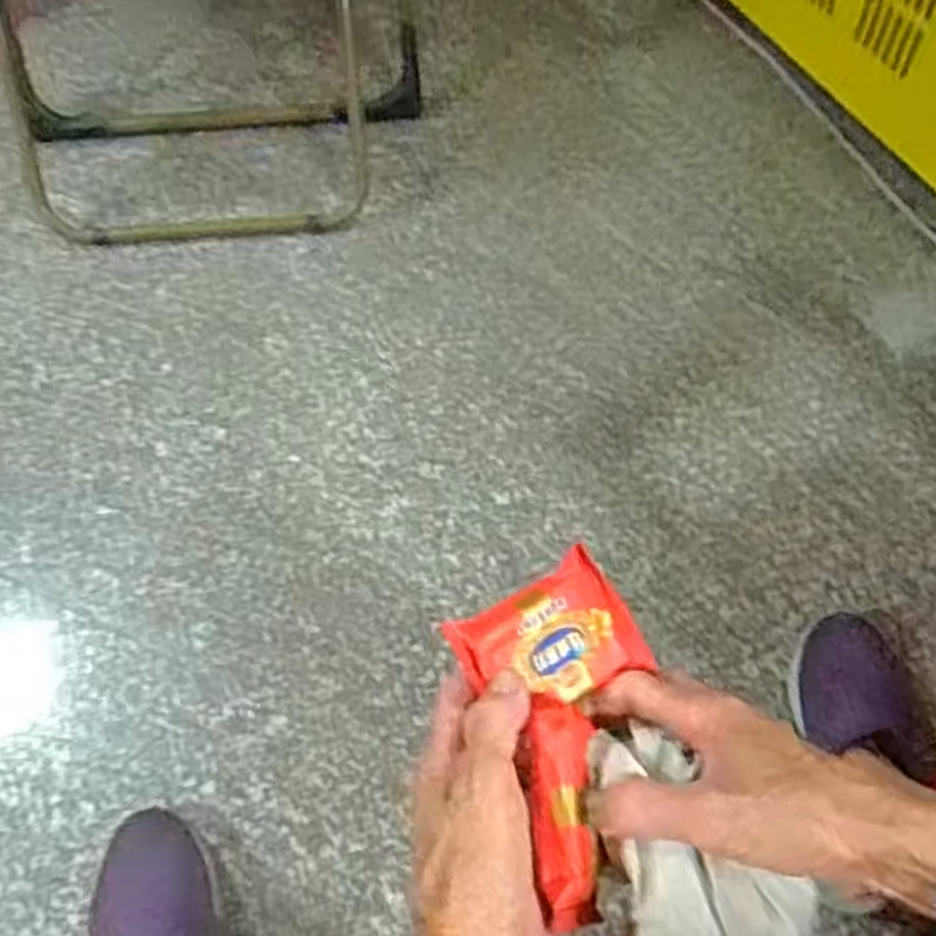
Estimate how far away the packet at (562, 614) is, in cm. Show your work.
Endpoints: (472, 688), (623, 599)
Physical span ≈ 8.0 cm
Apparent span = √((623 − 472)² + (688 − 599)²) = 175 px
Focal length ≈ 900 px
Depth = focal length × physical span / apparent span = 900 × 8.0 / 175 = 41.1 cm
